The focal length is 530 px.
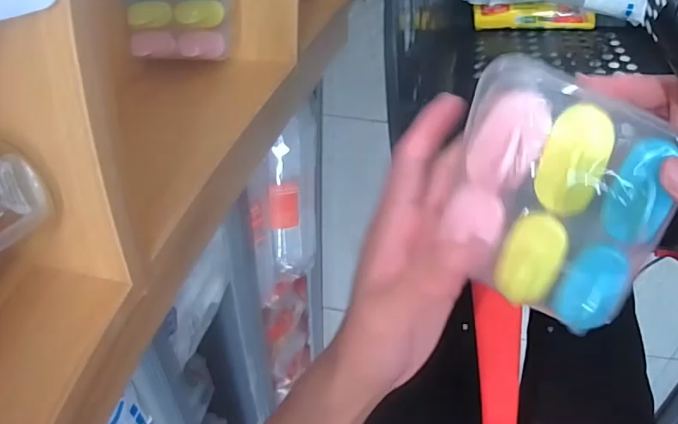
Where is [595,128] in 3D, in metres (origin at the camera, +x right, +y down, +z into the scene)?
(0.113, -0.040, 0.217)

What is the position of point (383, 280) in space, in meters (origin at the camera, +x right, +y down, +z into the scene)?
(0.022, 0.034, 0.267)

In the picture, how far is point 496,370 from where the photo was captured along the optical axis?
0.391m

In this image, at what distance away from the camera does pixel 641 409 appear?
0.514 meters

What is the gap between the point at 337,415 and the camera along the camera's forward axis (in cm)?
29.5

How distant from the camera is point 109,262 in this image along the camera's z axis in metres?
0.293

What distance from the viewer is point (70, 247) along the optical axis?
0.295 m

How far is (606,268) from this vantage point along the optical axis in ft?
0.802

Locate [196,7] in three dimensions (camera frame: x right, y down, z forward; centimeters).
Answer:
(-15.0, -21.3, 51.2)

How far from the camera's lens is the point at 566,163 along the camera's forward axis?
22.9 centimetres

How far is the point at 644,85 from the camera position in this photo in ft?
0.737

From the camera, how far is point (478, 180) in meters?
0.255
